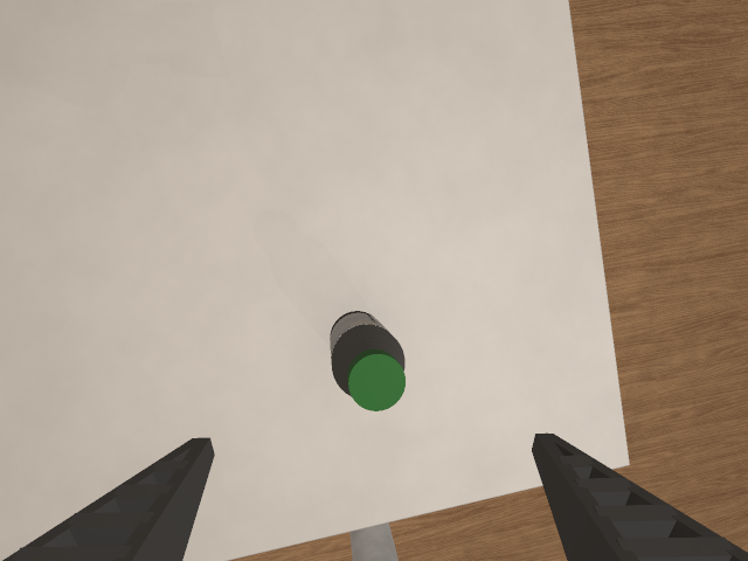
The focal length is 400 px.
To bring the jaws onto point column 83, row 25 vertically in the wrist view, the gripper should travel 12.1 cm up.
Relative to the gripper, point column 83, row 25 is on the left.
The side-to-side move that centers the gripper on the bottle is 0.1 cm left.
Straight-line range from the fingertips to point column 145, row 380: 29.1 cm.
Point column 336, row 91 sits 30.7 cm from the gripper's fingertips.
The distance from the camera to the bottle is 20.9 cm.
